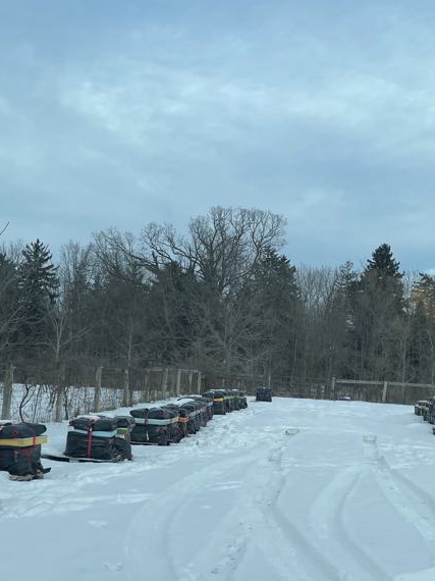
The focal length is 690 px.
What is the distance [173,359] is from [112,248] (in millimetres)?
12342

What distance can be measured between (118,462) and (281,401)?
29.8 meters

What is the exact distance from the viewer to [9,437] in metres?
9.51

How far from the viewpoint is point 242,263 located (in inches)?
2219

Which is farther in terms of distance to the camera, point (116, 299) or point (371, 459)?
point (116, 299)

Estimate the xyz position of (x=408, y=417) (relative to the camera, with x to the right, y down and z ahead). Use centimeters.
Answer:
(835, 558, 3025)

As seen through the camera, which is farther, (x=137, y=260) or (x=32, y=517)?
(x=137, y=260)

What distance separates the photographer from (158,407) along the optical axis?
16.0m

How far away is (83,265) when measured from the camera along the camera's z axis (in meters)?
38.1

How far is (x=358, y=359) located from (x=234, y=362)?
14230 mm

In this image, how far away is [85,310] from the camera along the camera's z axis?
28473 mm

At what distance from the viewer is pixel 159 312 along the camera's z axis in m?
54.4

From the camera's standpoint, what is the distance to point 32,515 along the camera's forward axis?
7.55 m

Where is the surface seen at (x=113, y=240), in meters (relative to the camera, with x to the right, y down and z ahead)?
(-8.53, -4.08, 56.89)

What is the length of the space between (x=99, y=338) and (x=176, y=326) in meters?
17.5

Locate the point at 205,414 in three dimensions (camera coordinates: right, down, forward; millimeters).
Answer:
(-392, 3943, 21733)

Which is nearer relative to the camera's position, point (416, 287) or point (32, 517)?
point (32, 517)

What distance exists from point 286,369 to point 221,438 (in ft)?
146

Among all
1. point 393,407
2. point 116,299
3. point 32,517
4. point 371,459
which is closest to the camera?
point 32,517

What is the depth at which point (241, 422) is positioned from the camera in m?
23.4

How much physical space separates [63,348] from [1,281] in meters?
6.05

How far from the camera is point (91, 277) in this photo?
53733mm

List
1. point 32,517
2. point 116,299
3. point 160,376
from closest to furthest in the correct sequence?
point 32,517 < point 160,376 < point 116,299
